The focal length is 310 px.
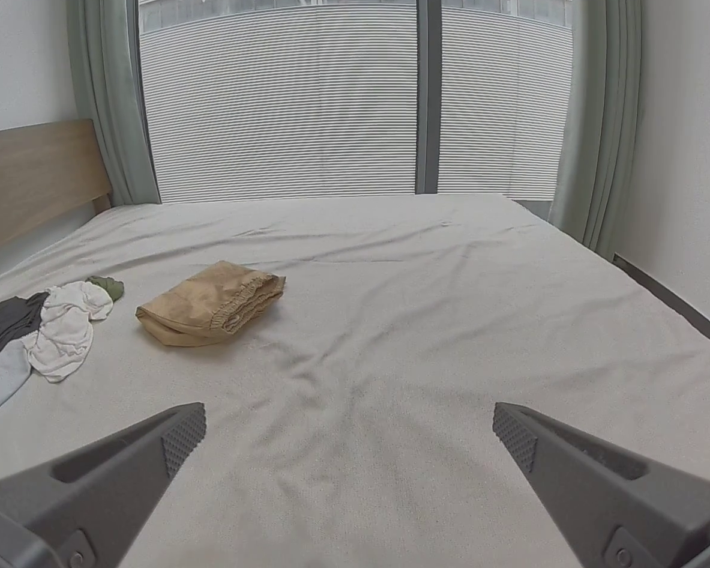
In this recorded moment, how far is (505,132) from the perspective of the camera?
49.55 inches

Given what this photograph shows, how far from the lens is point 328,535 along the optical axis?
0.26 metres

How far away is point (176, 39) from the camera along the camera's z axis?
107.4cm

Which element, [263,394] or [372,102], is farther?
[372,102]

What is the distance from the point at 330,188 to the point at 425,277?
3.057 feet

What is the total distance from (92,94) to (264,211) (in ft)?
3.50

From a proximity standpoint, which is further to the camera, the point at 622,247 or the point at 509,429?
the point at 622,247

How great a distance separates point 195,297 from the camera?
0.56 meters

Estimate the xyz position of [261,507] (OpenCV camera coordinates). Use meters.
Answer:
(-0.096, 0.238, 0.284)

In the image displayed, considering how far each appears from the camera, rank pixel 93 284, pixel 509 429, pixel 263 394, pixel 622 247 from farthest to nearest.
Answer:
pixel 622 247
pixel 93 284
pixel 263 394
pixel 509 429

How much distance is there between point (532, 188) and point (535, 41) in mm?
703

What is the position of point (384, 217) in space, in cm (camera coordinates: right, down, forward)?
(10.2, -22.8, 105.4)

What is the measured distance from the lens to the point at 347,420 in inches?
14.92

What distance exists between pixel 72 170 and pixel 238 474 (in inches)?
58.94

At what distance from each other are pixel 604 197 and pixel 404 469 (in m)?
1.64

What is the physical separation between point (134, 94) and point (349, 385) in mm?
1565

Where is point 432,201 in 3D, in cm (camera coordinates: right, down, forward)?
(32.1, -33.6, 123.1)

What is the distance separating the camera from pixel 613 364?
16.48 inches

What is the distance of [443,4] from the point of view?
3.225 ft

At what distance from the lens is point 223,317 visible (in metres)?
0.48

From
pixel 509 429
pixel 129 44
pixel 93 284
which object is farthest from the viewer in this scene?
pixel 129 44

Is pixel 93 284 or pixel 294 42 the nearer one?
pixel 93 284

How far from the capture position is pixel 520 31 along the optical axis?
101.9 centimetres
